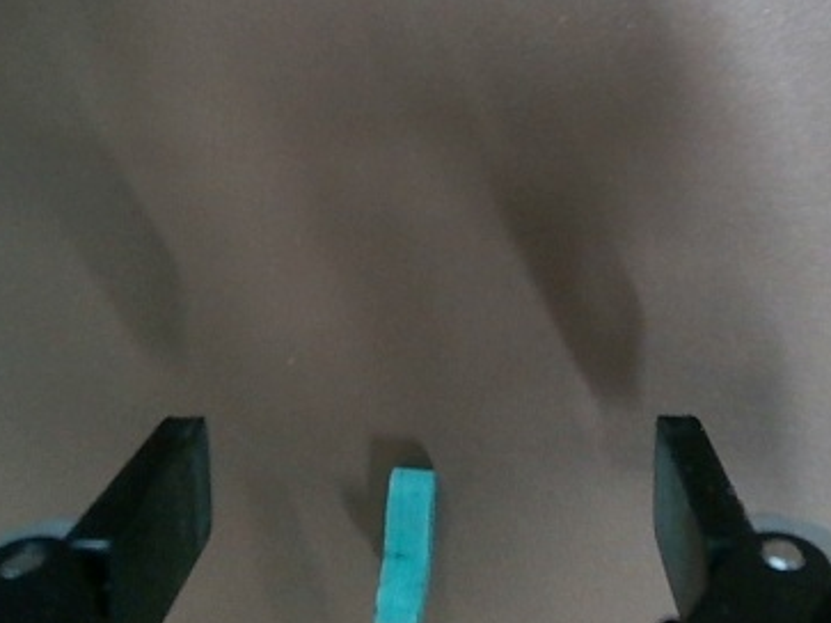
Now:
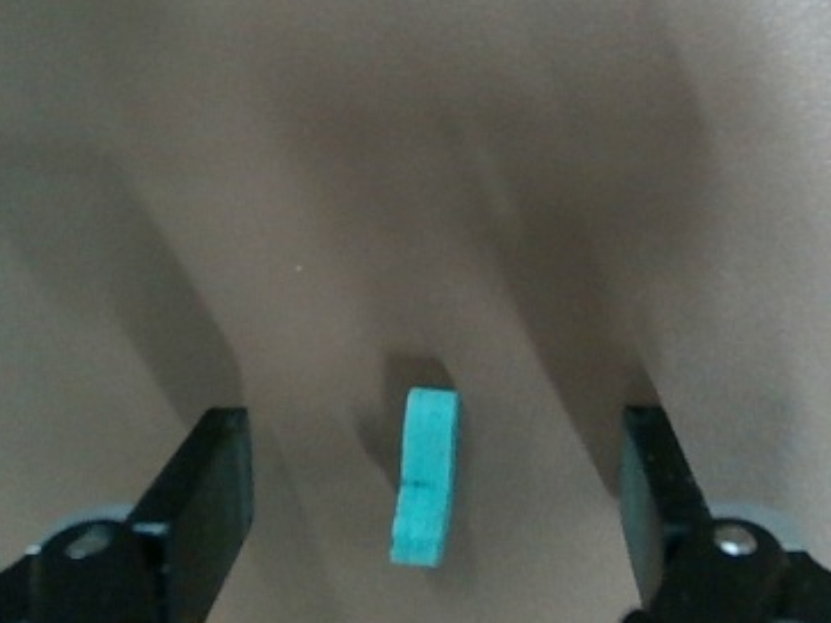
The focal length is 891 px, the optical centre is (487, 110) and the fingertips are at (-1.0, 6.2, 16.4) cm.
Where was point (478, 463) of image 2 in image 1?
[455, 533]
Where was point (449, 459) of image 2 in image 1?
[428, 535]
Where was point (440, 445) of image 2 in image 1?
[419, 522]
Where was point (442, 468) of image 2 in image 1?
[421, 543]
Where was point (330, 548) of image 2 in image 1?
[319, 611]
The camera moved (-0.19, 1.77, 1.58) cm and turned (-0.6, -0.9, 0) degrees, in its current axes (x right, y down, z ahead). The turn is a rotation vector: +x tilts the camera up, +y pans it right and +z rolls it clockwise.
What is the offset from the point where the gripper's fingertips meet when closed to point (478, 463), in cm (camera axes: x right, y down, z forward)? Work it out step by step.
In image 1: (455, 533)
Lens distortion: small
With the camera's turn undone = (455, 533) rotated by (0.6, 0.9, 0) degrees = (469, 521)
Disparity in y = 521 - 463 = 58 px
Pixels from centre = 521 - 110 = 411 px
Depth = (focal length · move down - pixels from centre · move ahead) / disparity = (891 · 1.77 - 411 · 1.58) / 58 = (1577.07 - 649.38) / 58 = 927.69 / 58 = 16.0 cm
Right of the camera = (x - centre x) · depth / focal length = (478 - 487) · 16.0 / 891 = -0.2 cm
Down from the camera = (y - centre y) · depth / focal length = (463 - 110) · 16.0 / 891 = 6.3 cm
Offset = (right, down, depth) - fingertips = (-0.2, 6.3, 16.0) - (-1.0, 6.2, 16.4) = (0.8, 0.1, -0.4) cm
Would closing now pinch that exact spot? yes
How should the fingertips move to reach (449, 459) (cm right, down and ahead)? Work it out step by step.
In image 1: (428, 535)
Lens distortion: small
With the camera's turn undone = (428, 535) rotated by (0.6, 0.9, 0) degrees = (442, 523)
Disparity in y = 523 - 459 = 64 px
Pixels from centre = 523 - 110 = 413 px
Depth = (focal length · move down - pixels from centre · move ahead) / disparity = (891 · 1.77 - 413 · 1.58) / 64 = (1577.07 - 652.54) / 64 = 924.53 / 64 = 14.4 cm
Right of the camera = (x - centre x) · depth / focal length = (449 - 487) · 14.4 / 891 = -0.6 cm
Down from the camera = (y - centre y) · depth / focal length = (459 - 110) · 14.4 / 891 = 5.6 cm
Offset = (right, down, depth) - fingertips = (-0.6, 5.6, 14.4) - (-1.0, 6.2, 16.4) = (0.4, -0.6, -2.0) cm
Would closing now pinch that exact spot? yes
